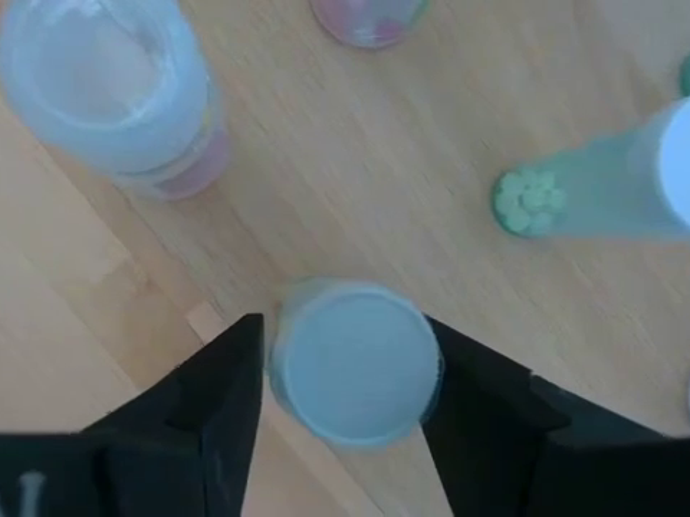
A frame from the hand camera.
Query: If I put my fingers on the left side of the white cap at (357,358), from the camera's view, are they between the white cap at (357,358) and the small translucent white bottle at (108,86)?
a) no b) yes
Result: b
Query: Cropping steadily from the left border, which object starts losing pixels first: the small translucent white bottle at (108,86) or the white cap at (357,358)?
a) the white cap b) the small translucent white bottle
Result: b
